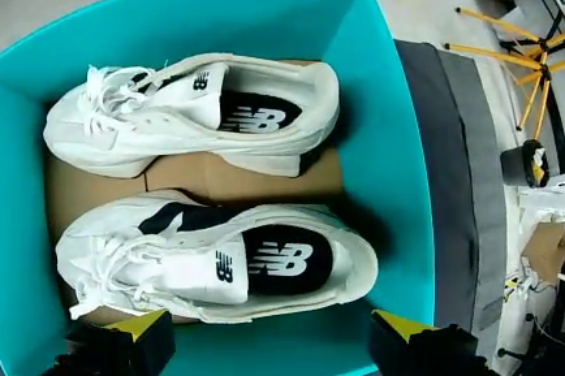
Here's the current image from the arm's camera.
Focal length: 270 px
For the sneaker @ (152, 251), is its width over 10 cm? No.
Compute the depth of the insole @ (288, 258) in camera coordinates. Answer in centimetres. Roughly 23.4 cm.
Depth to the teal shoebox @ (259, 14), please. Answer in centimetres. Roughly 19.4 cm.
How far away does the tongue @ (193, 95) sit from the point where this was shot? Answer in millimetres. Roughly 171 mm.
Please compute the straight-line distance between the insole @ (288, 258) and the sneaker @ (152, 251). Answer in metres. Roughly 0.113 m.
